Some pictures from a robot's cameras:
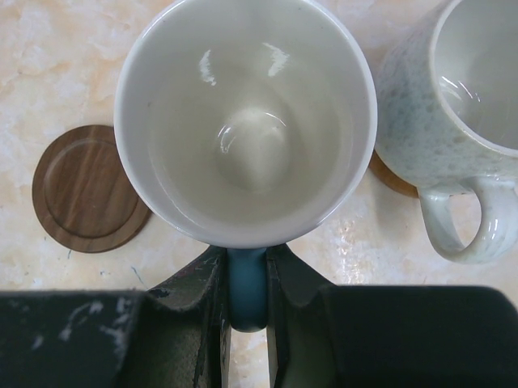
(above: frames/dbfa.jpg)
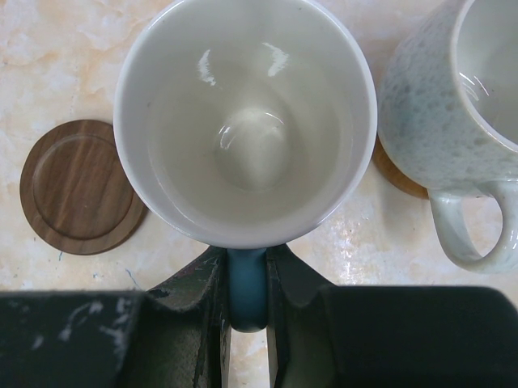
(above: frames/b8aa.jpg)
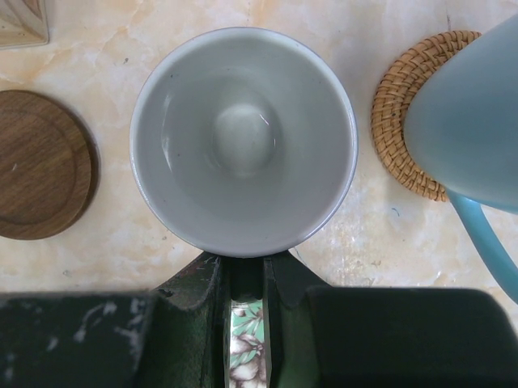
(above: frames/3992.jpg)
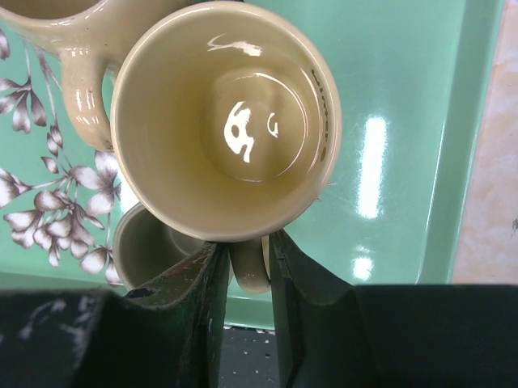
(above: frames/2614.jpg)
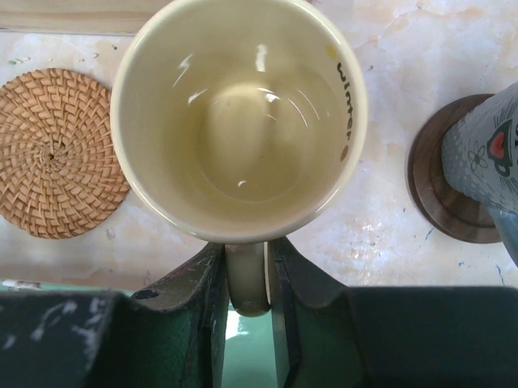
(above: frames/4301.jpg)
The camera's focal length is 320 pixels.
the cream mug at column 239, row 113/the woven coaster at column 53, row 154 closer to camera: The cream mug.
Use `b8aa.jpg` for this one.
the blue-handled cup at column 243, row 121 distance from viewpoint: 0.148 meters.
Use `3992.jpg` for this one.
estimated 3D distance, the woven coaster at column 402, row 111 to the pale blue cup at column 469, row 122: 0.070 meters.
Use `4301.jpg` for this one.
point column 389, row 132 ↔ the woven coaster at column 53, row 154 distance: 0.212 meters.
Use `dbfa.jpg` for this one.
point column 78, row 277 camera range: 0.223 meters.
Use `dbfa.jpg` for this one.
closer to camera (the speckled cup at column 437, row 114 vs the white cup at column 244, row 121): The speckled cup.
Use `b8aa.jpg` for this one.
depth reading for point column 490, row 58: 0.186 meters.
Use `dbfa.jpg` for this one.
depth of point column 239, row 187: 0.146 meters.
